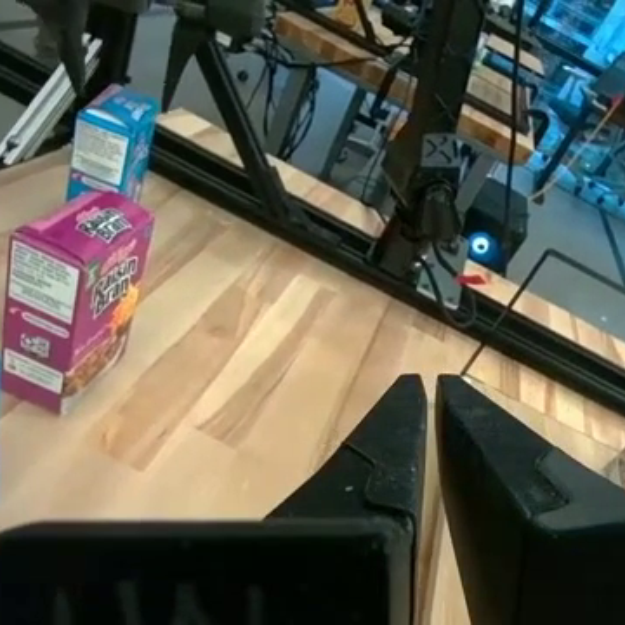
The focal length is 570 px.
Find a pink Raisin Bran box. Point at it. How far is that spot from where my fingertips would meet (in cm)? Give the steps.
Where the fingertips would meet: pixel (443, 405), depth ≈ 10.9 cm
Pink Raisin Bran box: pixel (80, 250), depth ≈ 29.6 cm
Ahead = object depth − fingertip depth = 29.6 − 10.9 = 18.7 cm
Right of the fingertips ≈ -17.2 cm
Down from the fingertips ≈ -4.9 cm
Distance = √(ahead² + right² + down²) = √(18.7² + (-17.2)² + (-4.9)²) = 25.9 cm
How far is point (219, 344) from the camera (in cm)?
46.4
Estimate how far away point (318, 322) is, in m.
0.544
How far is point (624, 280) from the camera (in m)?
3.605
